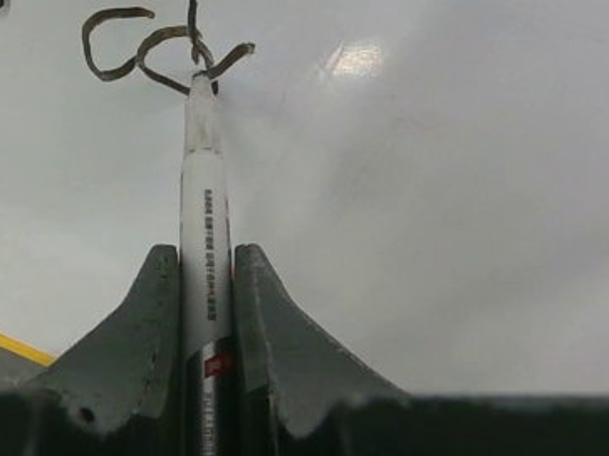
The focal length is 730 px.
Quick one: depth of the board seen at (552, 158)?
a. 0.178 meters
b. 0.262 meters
a.
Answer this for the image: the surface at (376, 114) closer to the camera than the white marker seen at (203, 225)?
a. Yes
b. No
b.
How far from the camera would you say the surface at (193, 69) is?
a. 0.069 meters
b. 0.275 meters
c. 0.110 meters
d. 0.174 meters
d.
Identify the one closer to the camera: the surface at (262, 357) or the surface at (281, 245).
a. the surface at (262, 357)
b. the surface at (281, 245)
a.
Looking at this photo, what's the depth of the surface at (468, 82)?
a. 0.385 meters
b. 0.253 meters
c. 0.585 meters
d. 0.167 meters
d.
